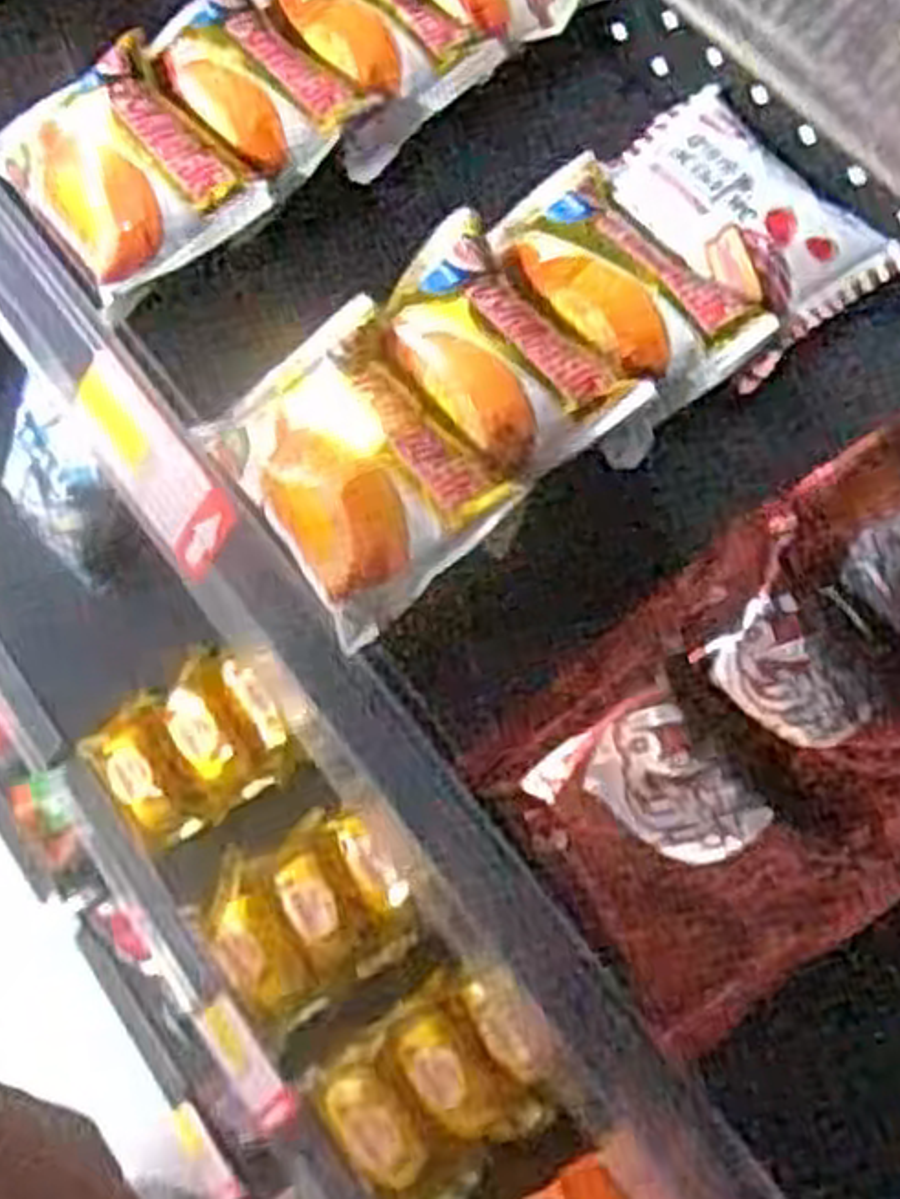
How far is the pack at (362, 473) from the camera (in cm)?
45.7
